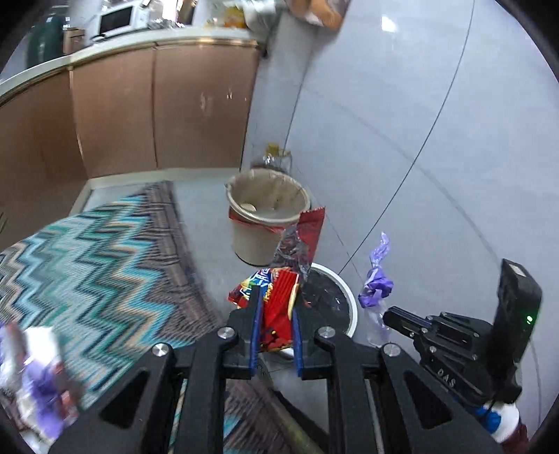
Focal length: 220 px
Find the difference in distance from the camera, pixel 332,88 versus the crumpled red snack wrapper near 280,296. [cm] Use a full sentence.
Compared with the crumpled red snack wrapper near 280,296, pixel 332,88 is farther from the lens by 39.3 cm.
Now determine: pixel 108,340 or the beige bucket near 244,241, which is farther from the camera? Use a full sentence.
As for pixel 108,340 and the beige bucket near 244,241, the farther away is the beige bucket near 244,241.
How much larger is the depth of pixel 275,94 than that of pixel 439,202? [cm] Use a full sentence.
Relative to the camera, pixel 275,94 is deeper than pixel 439,202 by 40.9 cm.
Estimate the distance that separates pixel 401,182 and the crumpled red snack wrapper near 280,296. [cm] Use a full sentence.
The distance separating pixel 401,182 and the crumpled red snack wrapper near 280,296 is roughly 36.0 cm.
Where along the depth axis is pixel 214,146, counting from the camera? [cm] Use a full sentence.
Pixel 214,146 is at a depth of 96.0 cm.
